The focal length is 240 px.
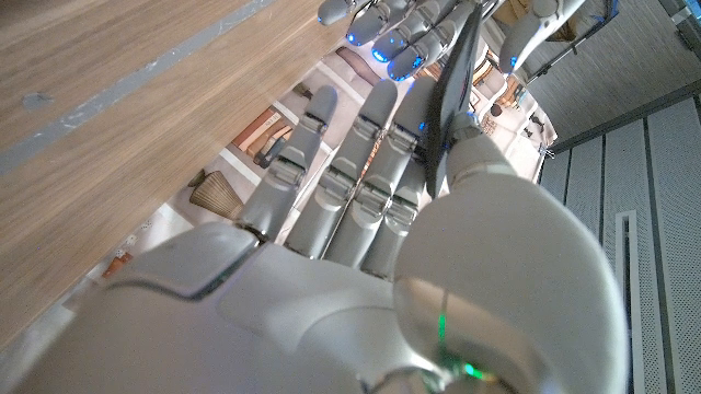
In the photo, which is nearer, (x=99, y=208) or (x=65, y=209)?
(x=65, y=209)

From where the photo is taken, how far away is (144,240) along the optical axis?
1.379 feet

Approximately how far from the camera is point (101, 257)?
38.4 cm

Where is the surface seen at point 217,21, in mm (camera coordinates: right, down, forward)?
(-158, -196, 281)

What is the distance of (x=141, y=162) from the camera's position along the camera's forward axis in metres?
0.324

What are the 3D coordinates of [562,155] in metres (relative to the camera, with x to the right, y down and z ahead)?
(1.528, -0.337, 1.794)

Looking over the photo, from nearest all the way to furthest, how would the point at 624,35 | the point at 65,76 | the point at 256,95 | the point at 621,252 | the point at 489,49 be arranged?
1. the point at 65,76
2. the point at 256,95
3. the point at 489,49
4. the point at 621,252
5. the point at 624,35

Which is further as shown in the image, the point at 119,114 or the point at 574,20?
the point at 574,20

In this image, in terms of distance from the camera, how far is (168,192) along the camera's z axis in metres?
0.431

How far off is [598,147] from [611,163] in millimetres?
189

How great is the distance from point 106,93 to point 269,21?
238 millimetres

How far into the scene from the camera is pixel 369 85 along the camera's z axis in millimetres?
706

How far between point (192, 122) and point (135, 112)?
0.100 meters

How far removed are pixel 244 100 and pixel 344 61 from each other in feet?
1.172

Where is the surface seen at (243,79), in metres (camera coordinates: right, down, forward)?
(-0.185, -0.195, 0.406)

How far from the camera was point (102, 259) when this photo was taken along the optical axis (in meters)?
0.390

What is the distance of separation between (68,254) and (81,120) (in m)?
0.204

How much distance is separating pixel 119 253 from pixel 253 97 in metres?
0.338

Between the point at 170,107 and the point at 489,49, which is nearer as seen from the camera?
the point at 170,107

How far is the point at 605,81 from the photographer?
1472 millimetres

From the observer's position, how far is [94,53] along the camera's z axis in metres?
0.195

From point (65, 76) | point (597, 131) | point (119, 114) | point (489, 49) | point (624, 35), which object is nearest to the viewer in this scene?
point (65, 76)

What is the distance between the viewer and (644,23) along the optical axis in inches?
48.73
